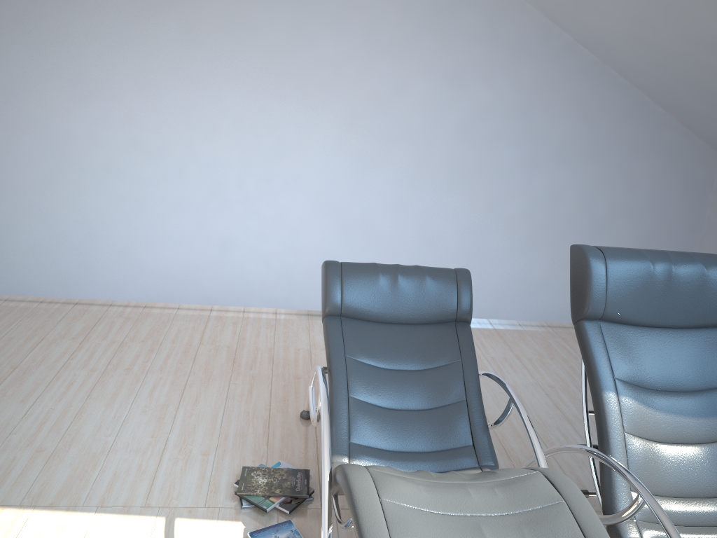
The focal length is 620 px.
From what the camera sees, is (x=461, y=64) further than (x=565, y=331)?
No

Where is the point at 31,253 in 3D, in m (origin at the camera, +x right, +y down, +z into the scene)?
(-2.39, -0.11, 4.55)

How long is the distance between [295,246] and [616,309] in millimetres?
2753

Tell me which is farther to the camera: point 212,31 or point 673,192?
point 673,192

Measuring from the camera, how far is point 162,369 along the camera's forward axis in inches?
150

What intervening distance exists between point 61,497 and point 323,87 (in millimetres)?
3045

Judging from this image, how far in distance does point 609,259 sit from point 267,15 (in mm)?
2934

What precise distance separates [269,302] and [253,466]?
6.88 ft

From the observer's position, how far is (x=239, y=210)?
4604 millimetres

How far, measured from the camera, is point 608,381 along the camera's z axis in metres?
2.34

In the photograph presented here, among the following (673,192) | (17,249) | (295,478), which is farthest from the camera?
(673,192)

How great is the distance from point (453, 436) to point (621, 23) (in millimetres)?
2691

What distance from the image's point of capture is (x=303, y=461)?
9.96 feet

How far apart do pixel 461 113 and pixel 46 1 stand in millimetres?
2906

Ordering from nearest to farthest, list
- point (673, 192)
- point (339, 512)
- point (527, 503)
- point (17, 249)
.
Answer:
point (527, 503), point (339, 512), point (17, 249), point (673, 192)

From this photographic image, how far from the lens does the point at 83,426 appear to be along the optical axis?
3.15 metres

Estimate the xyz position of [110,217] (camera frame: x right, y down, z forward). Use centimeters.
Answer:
(-181, -37, 452)

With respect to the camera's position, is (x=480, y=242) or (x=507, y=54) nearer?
(x=507, y=54)

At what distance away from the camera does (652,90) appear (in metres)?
4.45

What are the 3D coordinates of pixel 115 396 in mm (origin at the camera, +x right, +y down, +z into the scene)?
(-1353, 711, 3454)

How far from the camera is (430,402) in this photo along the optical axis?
271 centimetres

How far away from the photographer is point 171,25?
419 centimetres

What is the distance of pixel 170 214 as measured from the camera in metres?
4.56
